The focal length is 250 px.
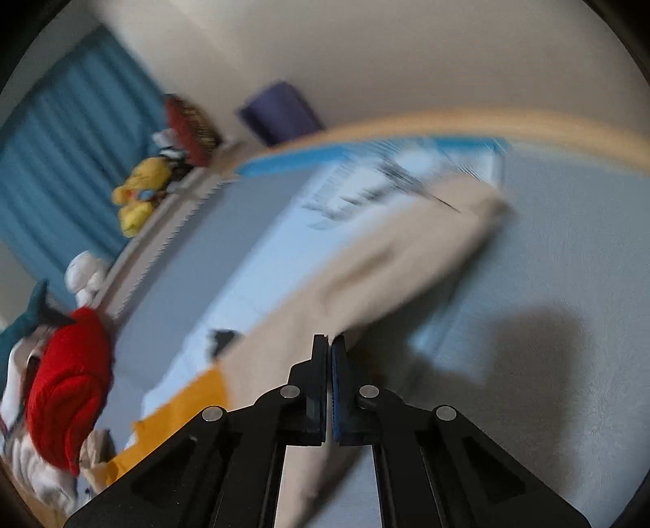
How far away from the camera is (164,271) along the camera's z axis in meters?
0.674

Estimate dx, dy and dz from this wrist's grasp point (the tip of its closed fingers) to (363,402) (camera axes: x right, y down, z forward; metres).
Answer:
(0.011, 0.005, -0.056)

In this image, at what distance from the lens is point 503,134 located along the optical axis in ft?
0.715

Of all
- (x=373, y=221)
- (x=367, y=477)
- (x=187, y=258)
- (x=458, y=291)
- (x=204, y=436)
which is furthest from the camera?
(x=187, y=258)

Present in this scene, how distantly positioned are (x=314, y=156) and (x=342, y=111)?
48.1cm

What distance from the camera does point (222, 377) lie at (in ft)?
0.741

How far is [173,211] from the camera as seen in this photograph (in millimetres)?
899

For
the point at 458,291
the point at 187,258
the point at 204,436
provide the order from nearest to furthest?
1. the point at 204,436
2. the point at 458,291
3. the point at 187,258

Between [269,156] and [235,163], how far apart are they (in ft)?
1.710

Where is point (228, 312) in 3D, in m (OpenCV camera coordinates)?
(-0.130, 0.050, 0.318)

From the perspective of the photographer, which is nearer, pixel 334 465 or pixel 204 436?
pixel 204 436

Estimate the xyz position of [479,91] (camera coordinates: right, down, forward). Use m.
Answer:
(0.397, -0.475, 0.419)

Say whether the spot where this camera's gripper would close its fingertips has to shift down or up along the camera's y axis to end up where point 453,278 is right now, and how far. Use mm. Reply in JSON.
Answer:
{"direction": "up", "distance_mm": 34}

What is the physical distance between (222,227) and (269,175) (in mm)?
190

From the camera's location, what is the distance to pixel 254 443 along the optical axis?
0.183 ft

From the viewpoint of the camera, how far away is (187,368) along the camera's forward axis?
0.957ft

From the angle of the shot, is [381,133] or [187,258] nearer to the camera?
[381,133]

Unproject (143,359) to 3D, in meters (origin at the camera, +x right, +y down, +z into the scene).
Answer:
(-0.379, 0.176, 0.398)

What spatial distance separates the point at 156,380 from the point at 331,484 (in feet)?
1.143

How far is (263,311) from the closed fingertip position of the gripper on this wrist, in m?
0.165

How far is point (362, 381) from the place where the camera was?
8.6 centimetres

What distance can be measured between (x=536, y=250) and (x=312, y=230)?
0.853 feet

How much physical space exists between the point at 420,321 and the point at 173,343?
384mm

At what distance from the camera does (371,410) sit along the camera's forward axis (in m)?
0.071

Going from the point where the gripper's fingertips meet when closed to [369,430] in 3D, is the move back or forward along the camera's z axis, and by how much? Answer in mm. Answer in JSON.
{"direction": "back", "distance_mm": 64}

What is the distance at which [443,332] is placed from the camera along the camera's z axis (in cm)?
15.7
